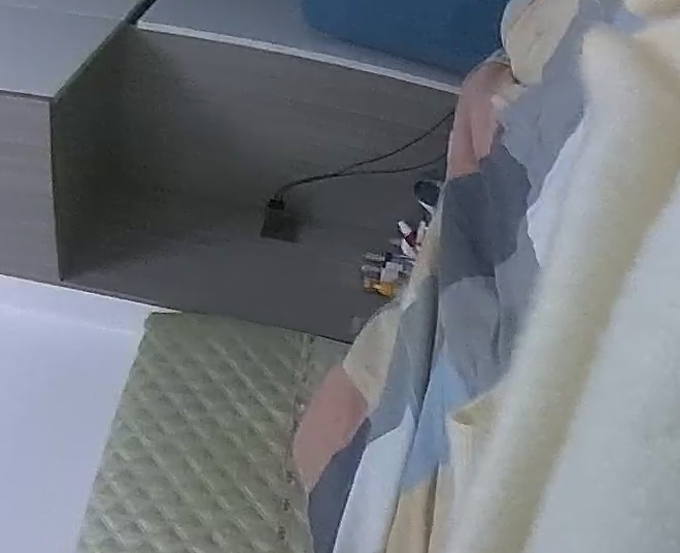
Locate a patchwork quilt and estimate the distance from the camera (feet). <417, 378>, 3 ft
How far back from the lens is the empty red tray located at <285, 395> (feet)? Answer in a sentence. I can't tell, because I don't see any empty red tray.
